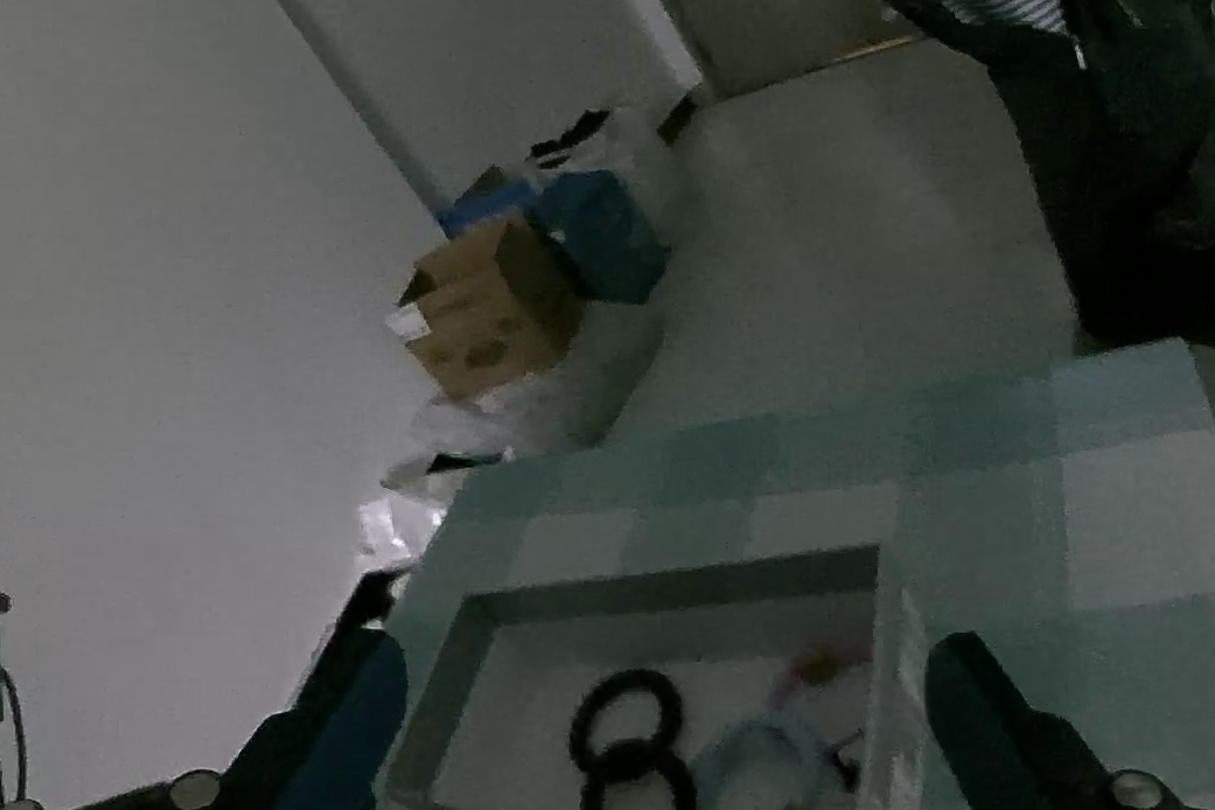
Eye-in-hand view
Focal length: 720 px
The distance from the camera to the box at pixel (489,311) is 115.4 centimetres.
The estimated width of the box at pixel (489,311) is 30.6 centimetres.
